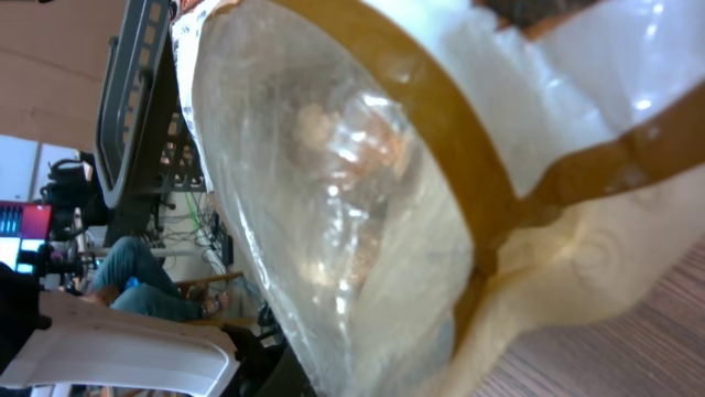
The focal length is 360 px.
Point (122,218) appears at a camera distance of 284 centimeters.
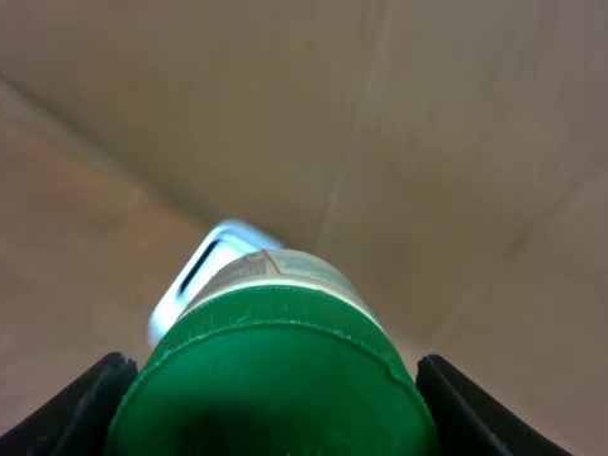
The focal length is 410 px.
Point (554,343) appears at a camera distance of 37 centimeters.
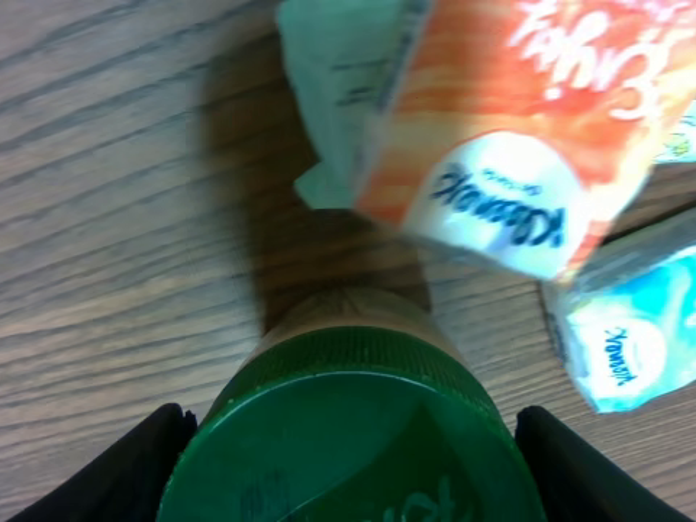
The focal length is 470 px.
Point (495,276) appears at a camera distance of 16 centimeters.
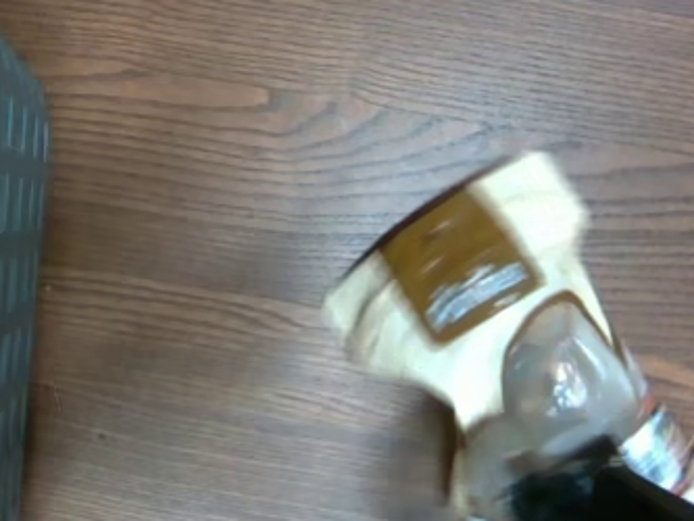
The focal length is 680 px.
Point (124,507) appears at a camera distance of 40 centimeters.
